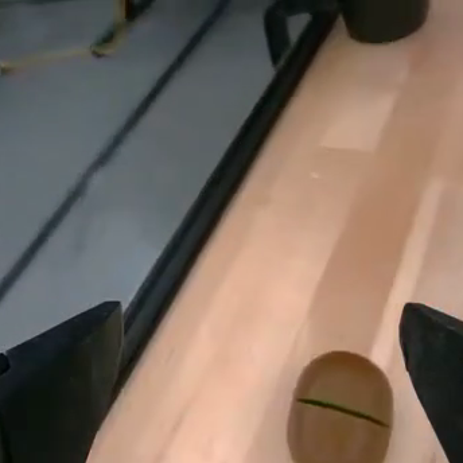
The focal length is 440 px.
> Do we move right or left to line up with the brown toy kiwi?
right
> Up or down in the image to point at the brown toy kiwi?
down
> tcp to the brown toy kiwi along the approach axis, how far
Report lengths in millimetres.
67 millimetres
